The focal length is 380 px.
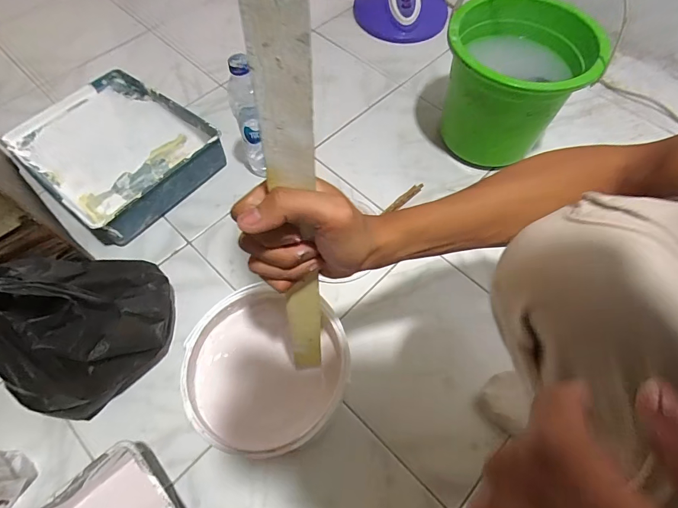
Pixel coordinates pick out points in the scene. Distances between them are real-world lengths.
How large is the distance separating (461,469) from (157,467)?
0.425m

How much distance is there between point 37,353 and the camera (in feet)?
1.433

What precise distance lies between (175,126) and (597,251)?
823mm

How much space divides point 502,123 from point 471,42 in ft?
0.622

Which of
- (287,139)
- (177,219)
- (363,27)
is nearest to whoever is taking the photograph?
(287,139)

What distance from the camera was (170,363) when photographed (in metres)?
0.601

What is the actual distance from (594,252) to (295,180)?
7.56 inches

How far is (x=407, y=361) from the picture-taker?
59.9 cm

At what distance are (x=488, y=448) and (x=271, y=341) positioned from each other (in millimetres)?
350

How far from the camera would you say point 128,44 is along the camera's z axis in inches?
40.44

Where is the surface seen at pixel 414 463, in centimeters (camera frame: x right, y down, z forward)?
(10.7, 29.7, 52.8)

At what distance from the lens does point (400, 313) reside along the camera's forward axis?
2.073 feet

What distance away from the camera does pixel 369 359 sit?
59.6cm

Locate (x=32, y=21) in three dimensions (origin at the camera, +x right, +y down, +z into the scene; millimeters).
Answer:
(-864, -656, 1086)

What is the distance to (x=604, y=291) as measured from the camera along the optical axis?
226 mm

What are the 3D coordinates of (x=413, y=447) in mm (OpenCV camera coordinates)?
(107, 279, 536)

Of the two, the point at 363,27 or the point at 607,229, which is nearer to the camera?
the point at 607,229

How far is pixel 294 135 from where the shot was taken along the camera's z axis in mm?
213

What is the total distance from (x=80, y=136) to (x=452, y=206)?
0.824 meters

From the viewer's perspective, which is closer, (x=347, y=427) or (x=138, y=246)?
(x=347, y=427)

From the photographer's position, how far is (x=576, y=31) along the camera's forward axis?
0.676 metres

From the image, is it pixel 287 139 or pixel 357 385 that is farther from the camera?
pixel 357 385

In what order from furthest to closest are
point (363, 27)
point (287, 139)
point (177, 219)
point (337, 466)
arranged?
point (363, 27) → point (177, 219) → point (337, 466) → point (287, 139)
